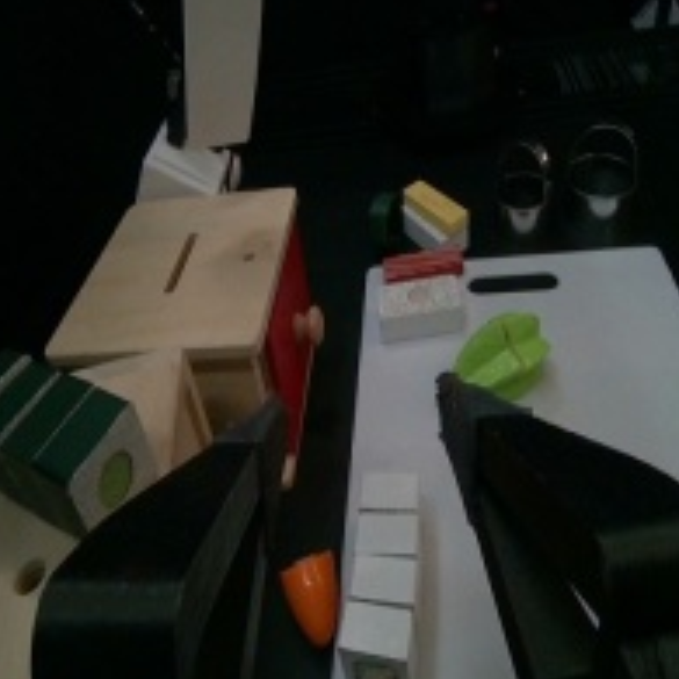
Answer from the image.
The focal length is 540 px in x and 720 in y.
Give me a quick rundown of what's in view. Toy-like items are spread over a dark surface, with a white cutting board on the right holding a green star-shaped piece and several blocks. On the left is a wooden box with a slot in its top and a red side, next to a green striped block. Dark gripper fingers come in from the bottom, and two metal ring-shaped items sit at the back right.
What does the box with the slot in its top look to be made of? Light-coloured wood
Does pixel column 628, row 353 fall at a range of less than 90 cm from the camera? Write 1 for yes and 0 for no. 1
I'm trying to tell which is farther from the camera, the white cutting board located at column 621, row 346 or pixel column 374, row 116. Pixel column 374, row 116
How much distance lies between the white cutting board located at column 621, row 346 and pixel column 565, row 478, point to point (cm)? 36 cm
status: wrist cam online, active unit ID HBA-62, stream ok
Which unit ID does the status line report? HBA-62
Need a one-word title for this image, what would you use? Toys
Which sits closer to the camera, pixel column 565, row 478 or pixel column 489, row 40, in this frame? Pixel column 565, row 478
